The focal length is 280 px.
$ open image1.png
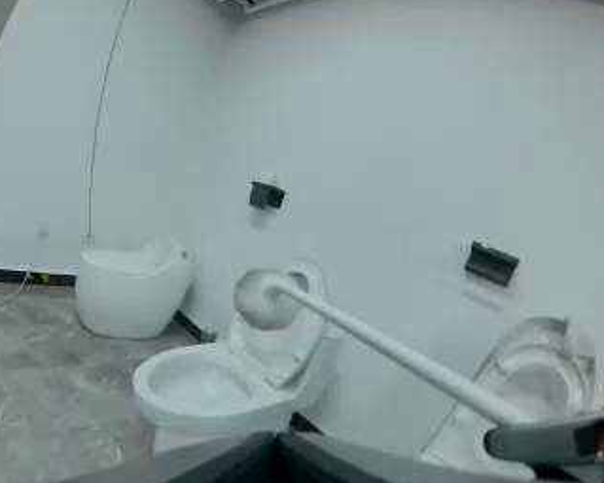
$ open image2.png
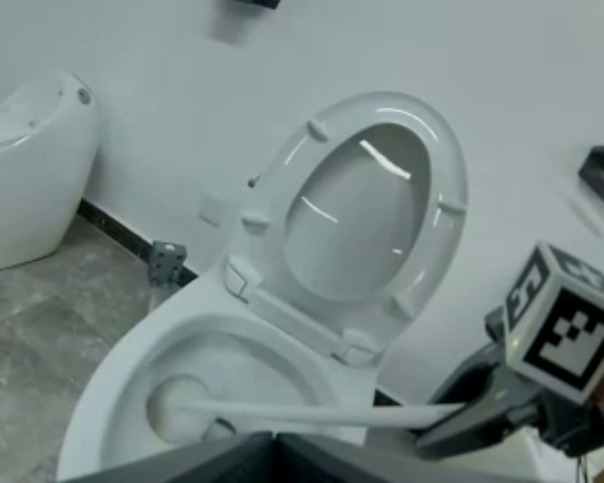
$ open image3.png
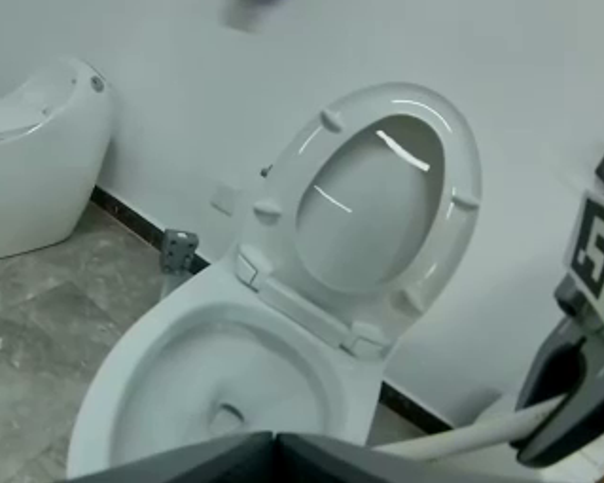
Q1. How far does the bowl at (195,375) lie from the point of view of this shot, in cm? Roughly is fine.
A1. 47 cm

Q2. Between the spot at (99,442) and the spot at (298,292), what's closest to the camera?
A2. The spot at (99,442)

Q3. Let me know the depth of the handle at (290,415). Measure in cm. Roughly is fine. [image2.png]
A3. 27 cm

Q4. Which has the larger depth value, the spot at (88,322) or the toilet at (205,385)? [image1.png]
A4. The spot at (88,322)

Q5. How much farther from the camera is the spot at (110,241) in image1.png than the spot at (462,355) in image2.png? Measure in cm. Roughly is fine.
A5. 110 cm

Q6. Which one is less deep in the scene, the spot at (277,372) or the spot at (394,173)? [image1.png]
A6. The spot at (277,372)

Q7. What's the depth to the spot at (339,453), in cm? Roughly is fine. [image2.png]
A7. 7 cm

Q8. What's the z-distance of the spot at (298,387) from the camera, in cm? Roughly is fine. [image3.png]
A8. 49 cm

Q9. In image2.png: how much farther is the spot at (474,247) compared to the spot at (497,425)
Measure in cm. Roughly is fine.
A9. 61 cm

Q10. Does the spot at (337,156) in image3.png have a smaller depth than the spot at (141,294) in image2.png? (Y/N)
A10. Y

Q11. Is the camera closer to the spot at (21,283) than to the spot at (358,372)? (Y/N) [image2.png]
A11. N

